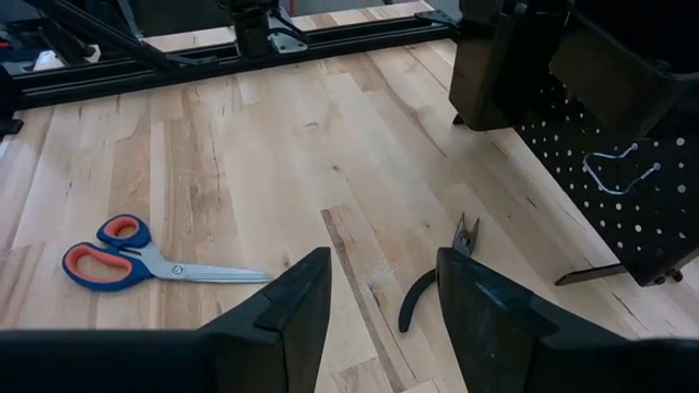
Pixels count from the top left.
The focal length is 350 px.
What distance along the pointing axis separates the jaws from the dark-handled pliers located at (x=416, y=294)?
Approx. 17.3 cm.
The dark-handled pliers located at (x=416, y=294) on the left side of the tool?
No.
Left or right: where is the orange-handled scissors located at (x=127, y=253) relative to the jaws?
Left!
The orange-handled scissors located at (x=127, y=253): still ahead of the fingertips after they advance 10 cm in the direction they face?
Yes.
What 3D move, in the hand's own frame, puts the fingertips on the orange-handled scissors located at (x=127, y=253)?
Left by 23.0 cm, then down by 11.6 cm, then forward by 20.6 cm.
